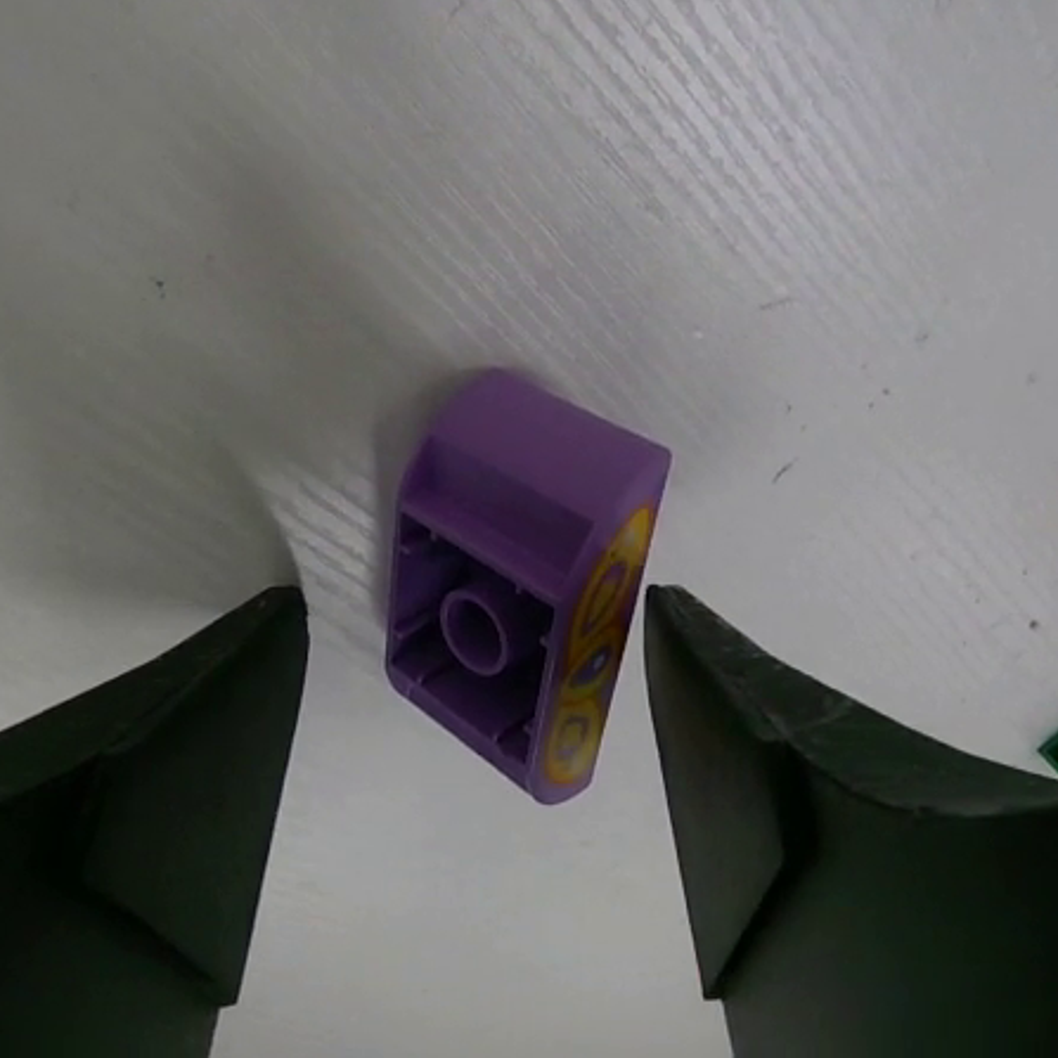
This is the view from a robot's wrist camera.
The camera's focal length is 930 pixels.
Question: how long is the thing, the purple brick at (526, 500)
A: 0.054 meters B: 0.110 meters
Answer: A

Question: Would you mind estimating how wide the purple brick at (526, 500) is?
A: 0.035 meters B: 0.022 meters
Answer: A

